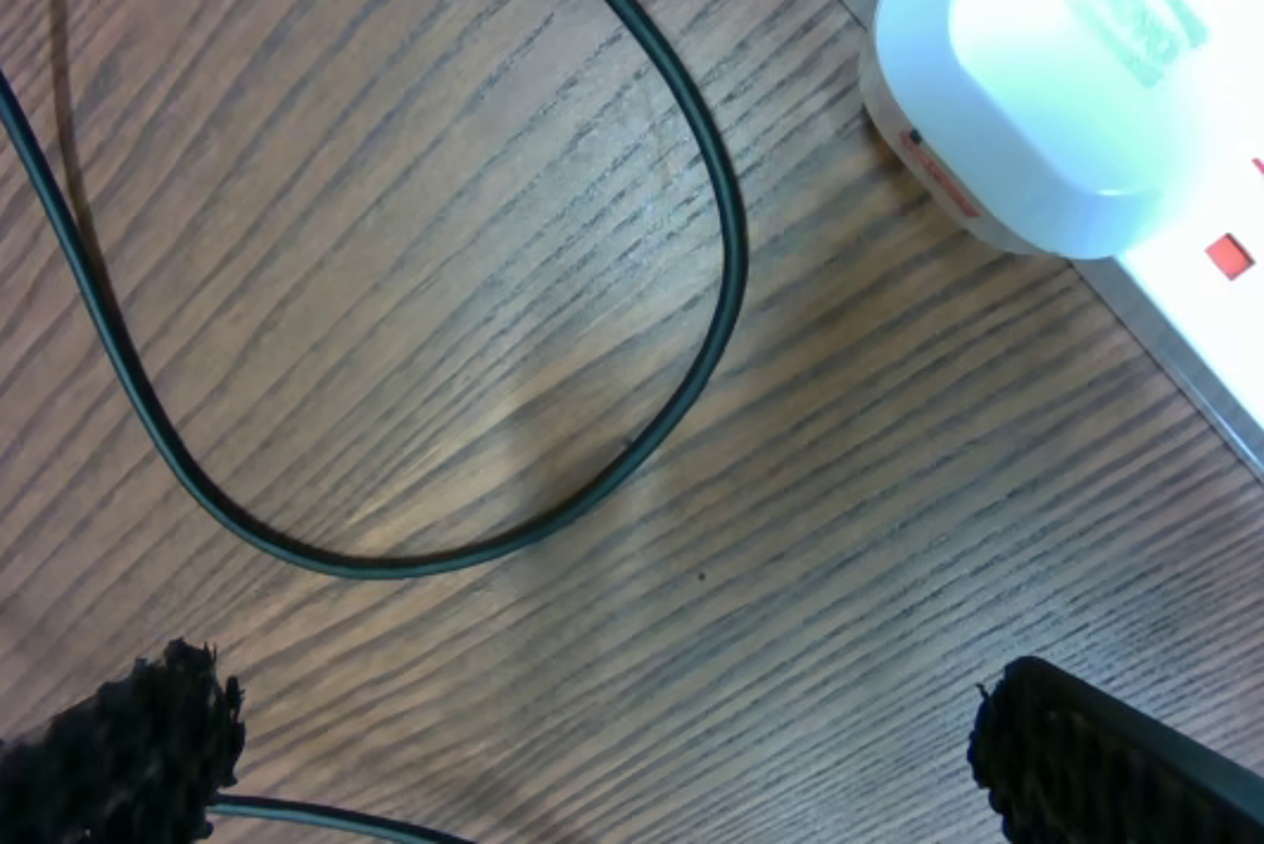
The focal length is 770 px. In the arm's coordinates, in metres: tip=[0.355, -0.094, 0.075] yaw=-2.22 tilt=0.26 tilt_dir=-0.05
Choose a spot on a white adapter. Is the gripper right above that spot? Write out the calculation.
White adapter: at (1136, 127)
Spot straight below the gripper: (681, 487)
Error right in the image ~ 0.059 m
Error up in the image ~ 0.069 m
Image right, in the arm's axes = (cos(yaw), sin(yaw)) = (cos(-2.22), sin(-2.22)) = (-0.605, -0.797)
Image up, in the arm's axes = (-sin(yaw), cos(yaw)) = (0.797, -0.605)
Move = error right * image right + error up * image up = 0.059 * (-0.605, -0.797) + 0.069 * (0.797, -0.605) = (0.019, -0.089) m
New position = tip + move = (0.355, -0.094) + (0.019, -0.089) = (0.374, -0.183) m
Distance to move = sqrt(0.019**2 + (-0.089)**2) = 0.091 m
Lined up (within 0.02 m)? 0.091 >= 0.02, so no
